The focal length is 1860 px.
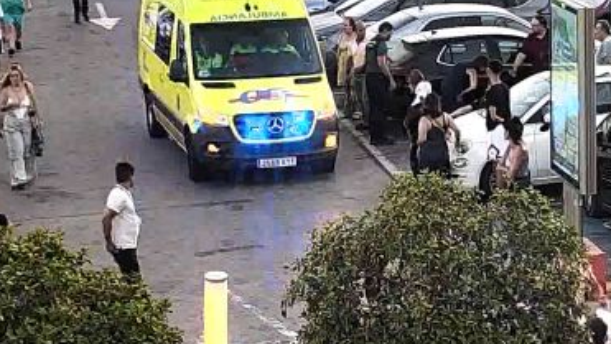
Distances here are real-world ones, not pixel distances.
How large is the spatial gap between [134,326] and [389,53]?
1607 centimetres

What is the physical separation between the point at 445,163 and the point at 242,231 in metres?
2.35

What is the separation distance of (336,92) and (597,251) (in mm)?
11471

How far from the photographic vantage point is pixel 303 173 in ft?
75.6

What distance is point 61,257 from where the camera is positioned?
9822mm

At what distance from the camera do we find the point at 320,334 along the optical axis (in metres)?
10.8

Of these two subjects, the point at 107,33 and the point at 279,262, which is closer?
the point at 279,262

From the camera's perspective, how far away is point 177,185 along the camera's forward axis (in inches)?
897

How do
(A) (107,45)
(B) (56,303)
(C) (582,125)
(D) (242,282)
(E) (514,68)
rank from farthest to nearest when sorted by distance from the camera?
(A) (107,45) > (E) (514,68) > (D) (242,282) > (C) (582,125) > (B) (56,303)

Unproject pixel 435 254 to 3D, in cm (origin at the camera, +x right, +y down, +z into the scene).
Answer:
(74, 47, 1063)

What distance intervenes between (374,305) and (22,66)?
20.4 meters

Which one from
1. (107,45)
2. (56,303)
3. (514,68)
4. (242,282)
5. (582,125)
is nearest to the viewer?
(56,303)

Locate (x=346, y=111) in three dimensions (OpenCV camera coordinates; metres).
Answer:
(0.58, -0.86, 26.26)

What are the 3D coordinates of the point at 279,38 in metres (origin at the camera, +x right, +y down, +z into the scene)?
(-0.33, -1.65, 22.98)

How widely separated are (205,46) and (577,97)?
848 cm

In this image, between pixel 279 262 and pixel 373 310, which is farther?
pixel 279 262

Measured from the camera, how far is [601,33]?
2434cm

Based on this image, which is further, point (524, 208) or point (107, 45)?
point (107, 45)

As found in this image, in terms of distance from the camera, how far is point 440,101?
2258 cm

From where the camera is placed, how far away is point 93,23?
3415 centimetres

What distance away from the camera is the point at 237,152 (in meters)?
22.2

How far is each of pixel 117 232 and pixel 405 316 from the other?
269 inches

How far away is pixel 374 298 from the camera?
1071 cm
